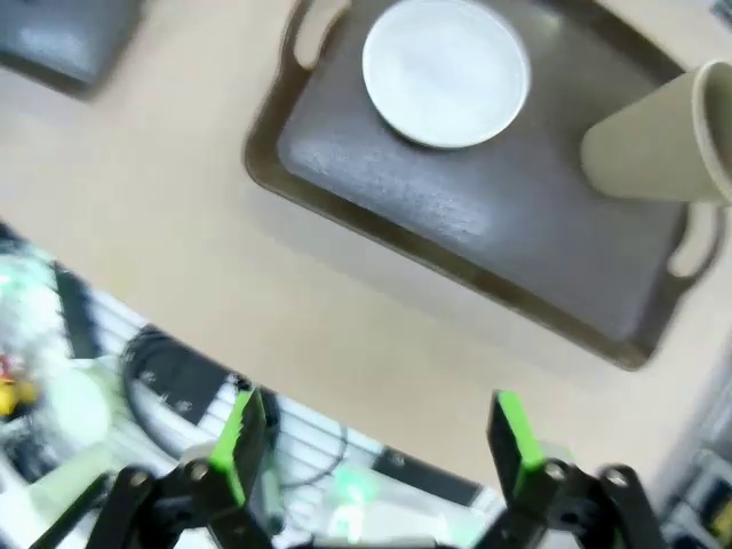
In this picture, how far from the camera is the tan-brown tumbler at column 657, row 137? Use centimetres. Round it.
Approximately 19 cm.
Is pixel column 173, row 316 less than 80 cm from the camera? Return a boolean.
True
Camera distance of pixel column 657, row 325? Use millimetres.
Approximately 312 mm.
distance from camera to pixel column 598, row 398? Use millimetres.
Approximately 342 mm.
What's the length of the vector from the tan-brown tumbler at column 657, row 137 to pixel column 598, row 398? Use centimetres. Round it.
Approximately 25 cm.
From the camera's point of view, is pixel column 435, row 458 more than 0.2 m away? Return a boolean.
True
